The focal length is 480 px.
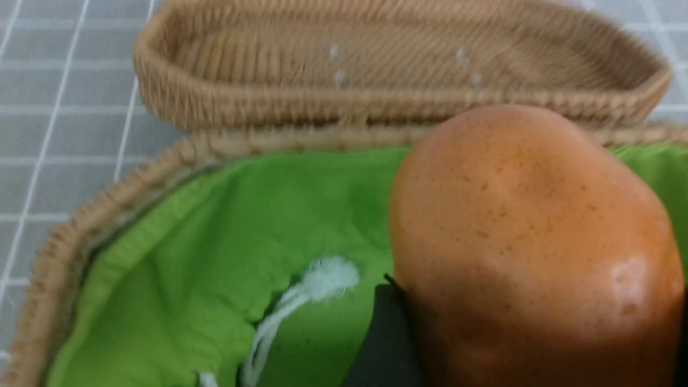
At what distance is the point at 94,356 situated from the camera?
0.552 ft

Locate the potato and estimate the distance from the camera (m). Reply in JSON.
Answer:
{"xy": [532, 242], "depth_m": 0.090}

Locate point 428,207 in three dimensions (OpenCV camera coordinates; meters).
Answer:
(0.017, 0.002, 0.102)

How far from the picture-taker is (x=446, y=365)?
0.316 ft

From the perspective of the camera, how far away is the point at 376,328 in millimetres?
92

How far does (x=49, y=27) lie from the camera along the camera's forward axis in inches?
14.41

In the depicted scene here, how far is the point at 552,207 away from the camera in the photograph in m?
0.092

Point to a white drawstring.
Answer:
[301, 300]

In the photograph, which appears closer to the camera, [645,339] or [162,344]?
[645,339]

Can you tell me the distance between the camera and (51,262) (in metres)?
0.148

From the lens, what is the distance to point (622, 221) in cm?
8.9

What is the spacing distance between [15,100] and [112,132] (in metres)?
0.074

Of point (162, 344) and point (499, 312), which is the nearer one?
point (499, 312)

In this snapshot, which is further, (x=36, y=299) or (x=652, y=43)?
(x=652, y=43)

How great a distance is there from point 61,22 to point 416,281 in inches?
15.15

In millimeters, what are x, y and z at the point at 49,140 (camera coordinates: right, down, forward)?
(-194, -38, 317)

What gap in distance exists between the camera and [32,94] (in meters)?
0.335

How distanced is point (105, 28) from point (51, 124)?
0.307 feet
